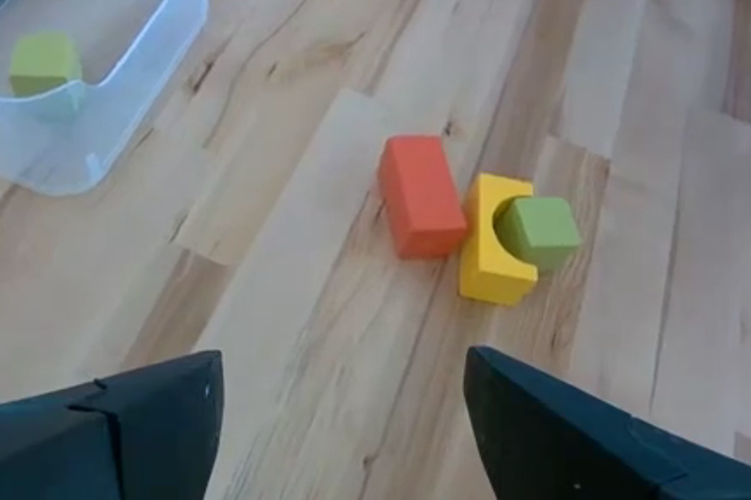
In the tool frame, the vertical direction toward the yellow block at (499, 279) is down.
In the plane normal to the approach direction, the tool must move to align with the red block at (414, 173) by 5.2cm right and 0.6cm up.
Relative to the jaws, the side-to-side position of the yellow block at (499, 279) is 9.1cm right.
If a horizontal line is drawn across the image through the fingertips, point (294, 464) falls below it.
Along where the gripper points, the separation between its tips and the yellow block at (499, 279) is 16.5cm.
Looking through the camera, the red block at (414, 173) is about 29.6cm away.
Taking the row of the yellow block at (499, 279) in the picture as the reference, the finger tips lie below it.
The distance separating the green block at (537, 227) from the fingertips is 21.6cm.
